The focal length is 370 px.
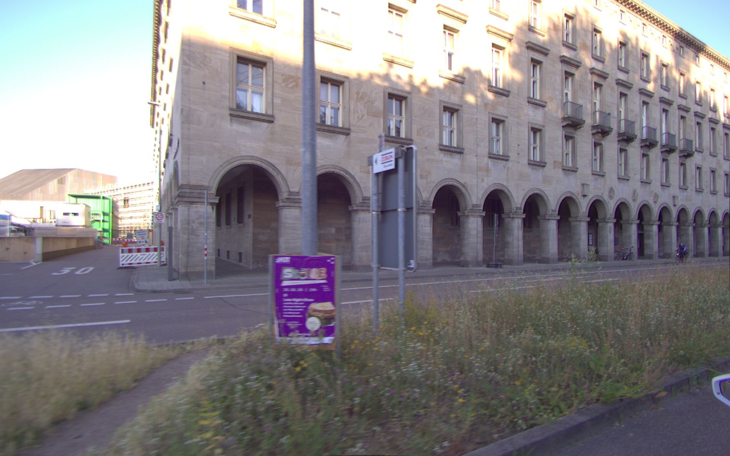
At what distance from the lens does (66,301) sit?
9.07m

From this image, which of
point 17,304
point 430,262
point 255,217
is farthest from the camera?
point 430,262

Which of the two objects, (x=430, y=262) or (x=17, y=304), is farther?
(x=430, y=262)

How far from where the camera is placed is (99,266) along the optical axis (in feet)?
60.8

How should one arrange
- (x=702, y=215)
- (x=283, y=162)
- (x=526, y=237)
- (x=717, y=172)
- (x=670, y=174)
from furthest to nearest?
(x=702, y=215)
(x=717, y=172)
(x=670, y=174)
(x=526, y=237)
(x=283, y=162)

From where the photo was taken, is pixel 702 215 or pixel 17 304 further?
pixel 702 215

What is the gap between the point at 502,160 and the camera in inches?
898

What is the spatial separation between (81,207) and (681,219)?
69700 millimetres

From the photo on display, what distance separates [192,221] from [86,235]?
3737cm

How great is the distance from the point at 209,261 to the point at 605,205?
28.6 meters

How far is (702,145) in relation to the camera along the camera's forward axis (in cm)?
3861

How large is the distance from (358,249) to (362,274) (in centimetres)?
208

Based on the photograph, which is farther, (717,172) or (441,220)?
(717,172)

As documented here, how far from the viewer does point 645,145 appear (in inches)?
1271

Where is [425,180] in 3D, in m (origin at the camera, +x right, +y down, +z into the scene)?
(3.05, -2.55, 19.71)

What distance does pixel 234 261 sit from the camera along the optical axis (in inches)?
811

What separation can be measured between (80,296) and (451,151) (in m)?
17.4

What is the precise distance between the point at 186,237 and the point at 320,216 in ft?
25.4

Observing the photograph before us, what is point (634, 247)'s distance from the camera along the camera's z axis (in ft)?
125

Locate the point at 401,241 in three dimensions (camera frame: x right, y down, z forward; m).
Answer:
(0.43, 0.13, 4.76)

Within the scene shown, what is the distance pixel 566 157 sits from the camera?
26908 millimetres

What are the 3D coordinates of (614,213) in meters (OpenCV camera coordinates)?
(23.50, -1.59, 35.61)

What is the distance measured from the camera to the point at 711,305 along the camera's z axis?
5.34 metres
